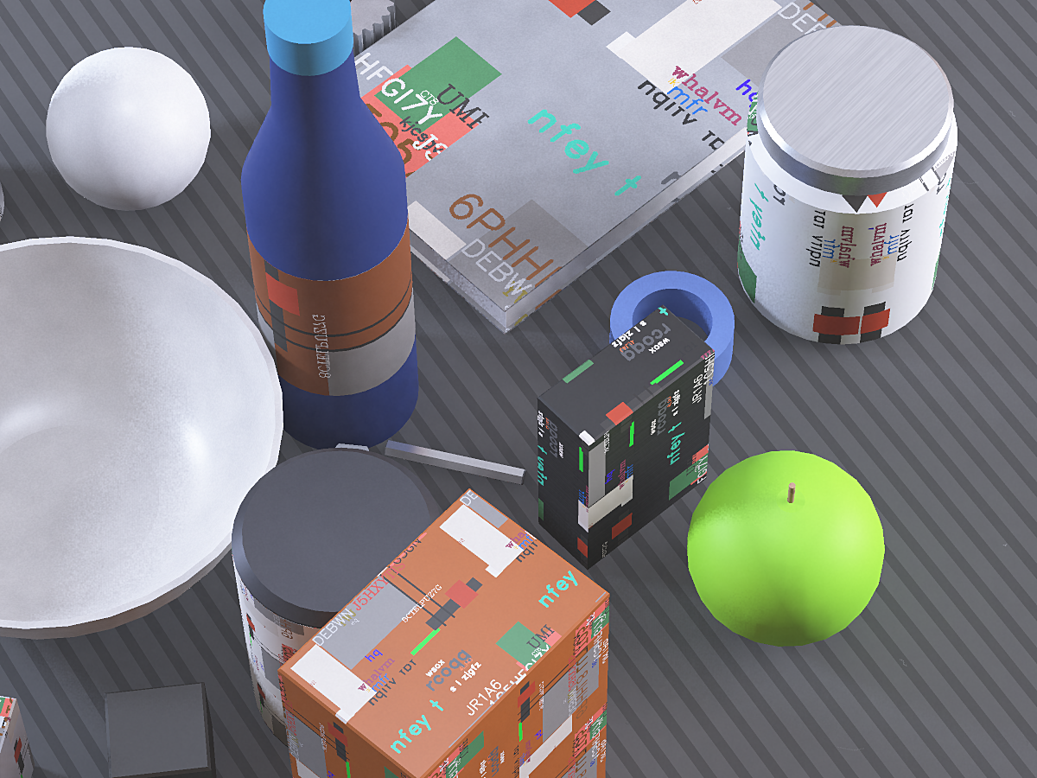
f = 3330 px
The ball at (x=128, y=129) sits 133 cm from the camera.
The range from the camera to the box at (x=624, y=436) is 122 cm.
In camera coordinates, pixel (x=892, y=213) has a depth of 126 cm.
The estimated depth of pixel (x=868, y=158) from the camera is 125 cm.
The camera's distance to the jar at (x=846, y=184) comes out to 125 cm.
Relative to pixel (x=341, y=665), pixel (x=799, y=178) is further back by 19 cm.
